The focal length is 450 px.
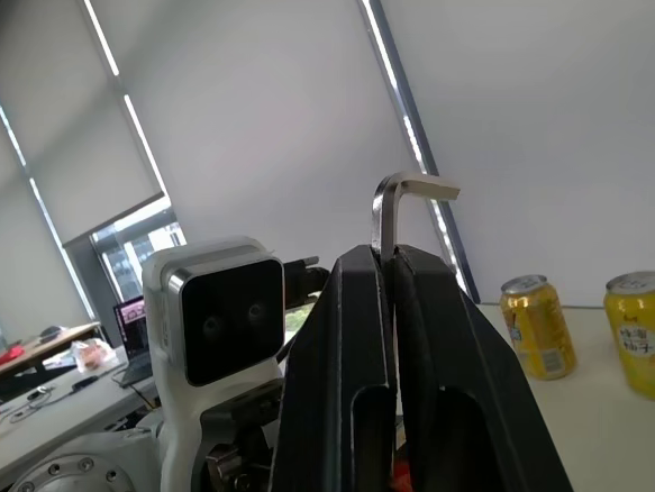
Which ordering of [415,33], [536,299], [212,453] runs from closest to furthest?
[212,453] → [536,299] → [415,33]

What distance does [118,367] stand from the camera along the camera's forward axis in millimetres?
1366

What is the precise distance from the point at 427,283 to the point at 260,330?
0.338 ft

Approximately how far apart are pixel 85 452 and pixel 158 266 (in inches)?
3.95

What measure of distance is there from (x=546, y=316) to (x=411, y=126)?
24.03 inches

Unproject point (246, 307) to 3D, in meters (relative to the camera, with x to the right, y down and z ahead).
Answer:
(-0.029, 0.022, 0.162)

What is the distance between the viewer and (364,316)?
68 millimetres

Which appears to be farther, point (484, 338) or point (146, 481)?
point (146, 481)

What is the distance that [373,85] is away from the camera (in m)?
1.02

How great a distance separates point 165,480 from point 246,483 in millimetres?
38

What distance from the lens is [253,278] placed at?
0.527 ft

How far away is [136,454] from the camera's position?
0.19 meters

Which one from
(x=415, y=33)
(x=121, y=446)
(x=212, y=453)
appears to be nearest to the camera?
(x=212, y=453)

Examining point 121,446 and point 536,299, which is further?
point 536,299

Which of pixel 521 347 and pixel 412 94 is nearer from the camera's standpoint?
pixel 521 347

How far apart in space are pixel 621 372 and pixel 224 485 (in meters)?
0.48

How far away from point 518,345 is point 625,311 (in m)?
0.13

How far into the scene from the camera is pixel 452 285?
7.8 cm

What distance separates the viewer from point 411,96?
38.17 inches

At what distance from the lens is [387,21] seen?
37.17 inches

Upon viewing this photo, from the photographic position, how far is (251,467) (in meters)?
0.14

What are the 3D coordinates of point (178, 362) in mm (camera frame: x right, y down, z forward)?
(-51, 40, 151)

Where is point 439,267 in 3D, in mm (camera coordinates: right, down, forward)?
(21, 4, 83)
